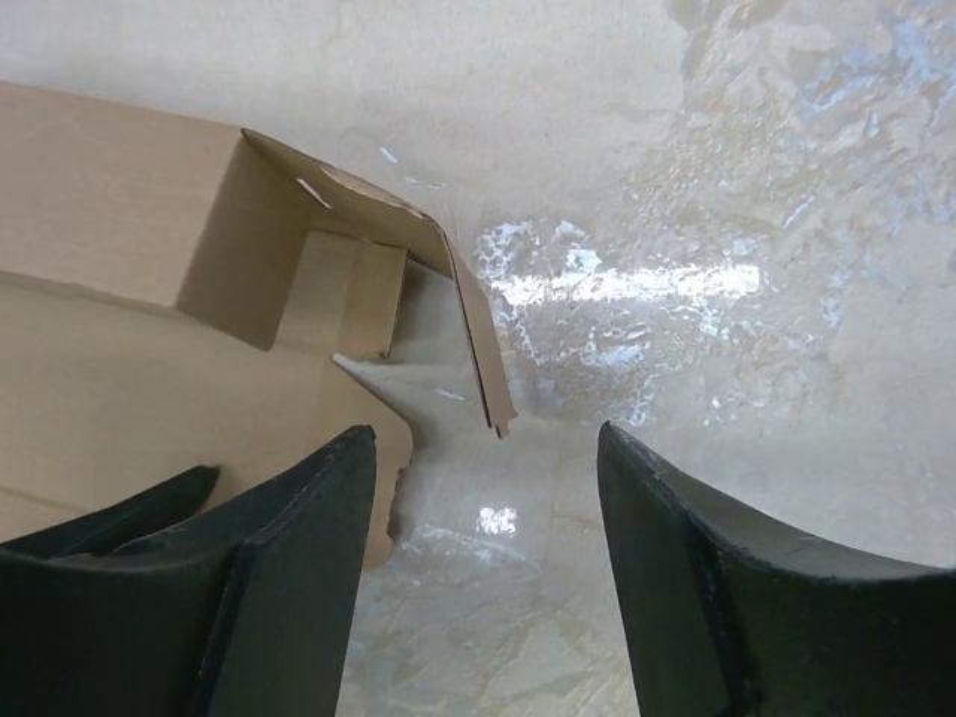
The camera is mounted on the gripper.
**Is the box seen at column 190, row 265 less than 20 centimeters from where the fingers end?**
Yes.

